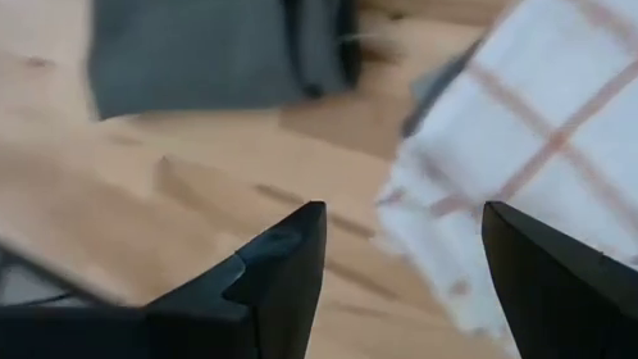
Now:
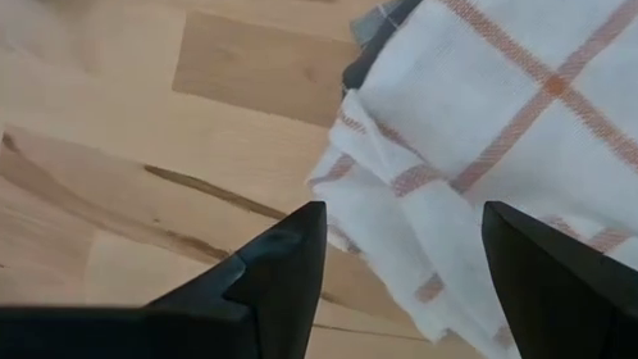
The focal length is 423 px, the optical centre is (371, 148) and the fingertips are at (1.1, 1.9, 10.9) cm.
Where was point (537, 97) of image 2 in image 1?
[543, 149]
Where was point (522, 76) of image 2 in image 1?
[532, 133]
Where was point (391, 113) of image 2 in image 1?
[435, 156]
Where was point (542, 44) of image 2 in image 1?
[548, 110]
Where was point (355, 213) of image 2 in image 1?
[408, 229]
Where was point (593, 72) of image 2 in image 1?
[585, 131]
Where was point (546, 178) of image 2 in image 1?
[549, 209]
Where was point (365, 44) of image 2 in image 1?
[418, 100]
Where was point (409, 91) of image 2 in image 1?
[449, 141]
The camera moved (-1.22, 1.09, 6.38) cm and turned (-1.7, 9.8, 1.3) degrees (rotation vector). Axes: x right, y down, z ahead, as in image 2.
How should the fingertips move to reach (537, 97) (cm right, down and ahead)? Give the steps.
Same point in image 1: (543, 149)
Lens distortion: small
Corrected for the turn = (543, 149) rotated by (1.7, -9.8, -1.3) degrees = (463, 134)
Shift in x = 463 - 537 = -74 px
Pixels from centre = 463 - 371 = 92 px
Depth = (focal length · move right - pixels from centre · move ahead) / shift = (423 · (-1.22) - 92 · 6.38) / (-74) = (-516.06 - 586.96) / (-74) = -1103.02 / (-74) = 14.9 cm
Right of the camera = (x - centre x) · depth / focal length = (537 - 371) · 14.9 / 423 = 5.8 cm
Down from the camera = (y - centre y) · depth / focal length = (97 - 148) · 14.9 / 423 = -1.8 cm
Offset = (right, down, depth) - fingertips = (5.8, -1.8, 14.9) - (1.1, 1.9, 10.9) = (4.7, -3.7, 4.0) cm
Is that point where the fingertips would close? no
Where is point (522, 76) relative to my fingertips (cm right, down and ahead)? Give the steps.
Same point in image 1: (532, 133)
Lens distortion: small
Corrected for the turn = (532, 133) rotated by (1.7, -9.8, -1.3) degrees = (453, 119)
Shift in x = 453 - 522 = -69 px
Pixels from centre = 453 - 371 = 82 px
Depth = (focal length · move right - pixels from centre · move ahead) / shift = (423 · (-1.22) - 82 · 6.38) / (-69) = (-516.06 - 523.16) / (-69) = -1039.22 / (-69) = 15.1 cm
Right of the camera = (x - centre x) · depth / focal length = (522 - 371) · 15.1 / 423 = 5.4 cm
Down from the camera = (y - centre y) · depth / focal length = (76 - 148) · 15.1 / 423 = -2.6 cm
Offset = (right, down, depth) - fingertips = (5.4, -2.6, 15.1) - (1.1, 1.9, 10.9) = (4.3, -4.5, 4.2) cm
Is that point where the fingertips would close? no
